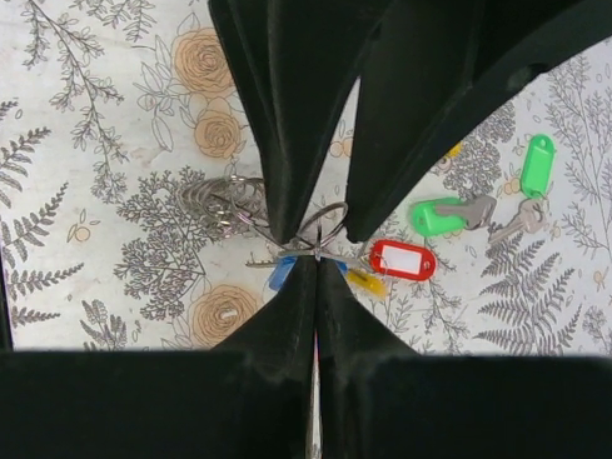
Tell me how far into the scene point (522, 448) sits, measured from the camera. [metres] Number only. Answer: 0.031
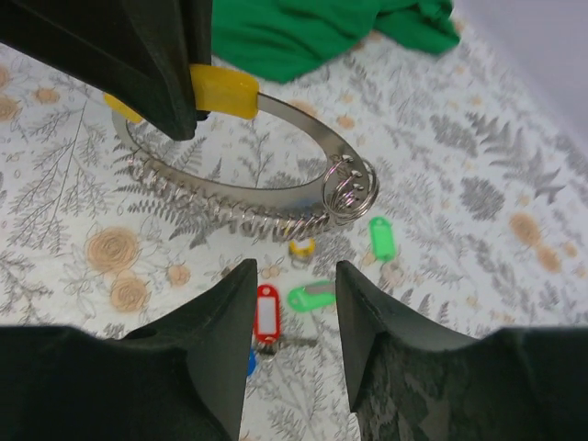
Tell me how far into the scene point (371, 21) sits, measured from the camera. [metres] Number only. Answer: 0.446
